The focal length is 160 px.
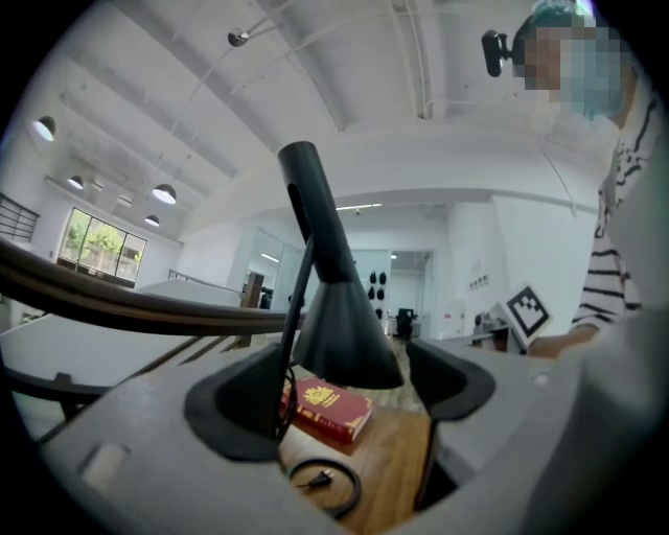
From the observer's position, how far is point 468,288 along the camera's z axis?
1.86 meters

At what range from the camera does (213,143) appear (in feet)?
7.59

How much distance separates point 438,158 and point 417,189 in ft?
1.85

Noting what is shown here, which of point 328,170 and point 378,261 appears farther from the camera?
point 378,261

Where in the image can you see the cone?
(346, 334)

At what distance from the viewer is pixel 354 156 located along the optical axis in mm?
1873

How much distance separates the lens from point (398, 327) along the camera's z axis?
3.92m

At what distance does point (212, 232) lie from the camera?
322.1 centimetres

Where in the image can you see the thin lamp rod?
(295, 313)

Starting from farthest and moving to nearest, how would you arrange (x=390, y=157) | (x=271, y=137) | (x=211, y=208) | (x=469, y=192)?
(x=211, y=208), (x=271, y=137), (x=390, y=157), (x=469, y=192)

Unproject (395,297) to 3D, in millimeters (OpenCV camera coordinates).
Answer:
(1483, 893, 4061)

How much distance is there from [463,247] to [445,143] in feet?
5.10

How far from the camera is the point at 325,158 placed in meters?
2.09

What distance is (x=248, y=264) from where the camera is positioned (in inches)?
117.21

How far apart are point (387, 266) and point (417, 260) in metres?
0.92

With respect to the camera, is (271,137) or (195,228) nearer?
(271,137)

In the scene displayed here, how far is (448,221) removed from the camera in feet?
9.51

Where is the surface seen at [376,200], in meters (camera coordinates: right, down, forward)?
(0.415, -0.733, 1.703)

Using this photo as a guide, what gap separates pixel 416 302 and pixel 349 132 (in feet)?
13.27
